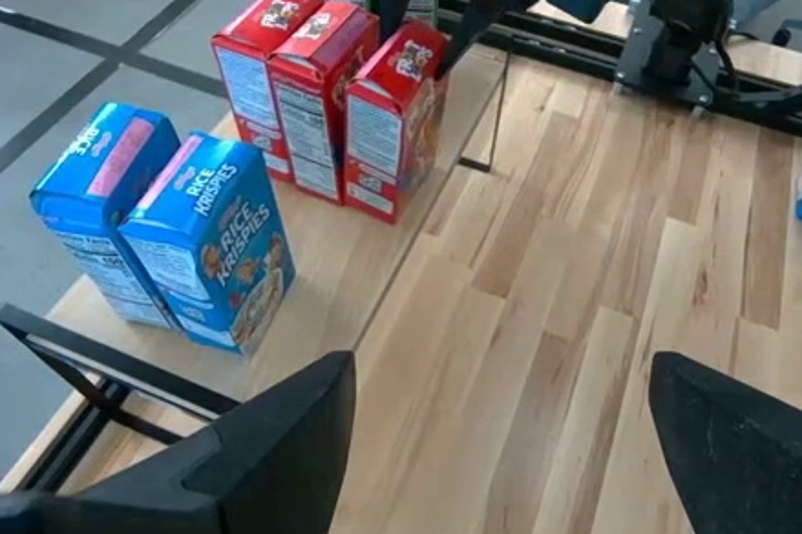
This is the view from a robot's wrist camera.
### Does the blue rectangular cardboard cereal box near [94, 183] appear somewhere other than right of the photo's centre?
yes

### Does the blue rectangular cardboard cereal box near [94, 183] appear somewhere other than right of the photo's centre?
yes

